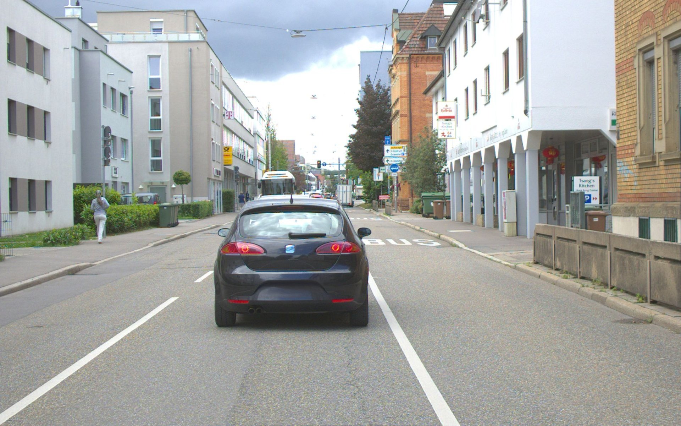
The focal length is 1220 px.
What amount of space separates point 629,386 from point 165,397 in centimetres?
369

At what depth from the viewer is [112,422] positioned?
8107 mm

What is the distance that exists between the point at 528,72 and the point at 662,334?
24327 millimetres

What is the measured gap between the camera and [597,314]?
15576 mm

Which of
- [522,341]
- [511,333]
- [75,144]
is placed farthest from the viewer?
[75,144]

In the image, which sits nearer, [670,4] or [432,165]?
[670,4]

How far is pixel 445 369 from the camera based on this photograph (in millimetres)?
10539

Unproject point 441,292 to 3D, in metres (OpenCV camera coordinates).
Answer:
(1.60, 1.29, 18.84)

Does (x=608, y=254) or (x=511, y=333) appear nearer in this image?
(x=511, y=333)

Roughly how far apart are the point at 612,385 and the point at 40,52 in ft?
147

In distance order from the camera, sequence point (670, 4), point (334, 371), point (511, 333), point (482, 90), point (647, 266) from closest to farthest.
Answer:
point (334, 371) < point (511, 333) < point (647, 266) < point (670, 4) < point (482, 90)

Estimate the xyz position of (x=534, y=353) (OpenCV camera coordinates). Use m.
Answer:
(1.87, 1.37, 11.60)

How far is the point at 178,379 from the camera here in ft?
32.2

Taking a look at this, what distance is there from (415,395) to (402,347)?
9.10ft

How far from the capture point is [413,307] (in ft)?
53.7

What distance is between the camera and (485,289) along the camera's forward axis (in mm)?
19443

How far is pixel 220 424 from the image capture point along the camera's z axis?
797 centimetres

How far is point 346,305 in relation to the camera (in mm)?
12805

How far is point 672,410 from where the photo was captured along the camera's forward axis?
867cm

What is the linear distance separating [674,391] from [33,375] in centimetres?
532

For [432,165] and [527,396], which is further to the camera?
[432,165]

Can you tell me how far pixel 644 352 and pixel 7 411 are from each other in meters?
6.25

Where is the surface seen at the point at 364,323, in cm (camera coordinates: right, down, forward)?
(28, 125, 1323)
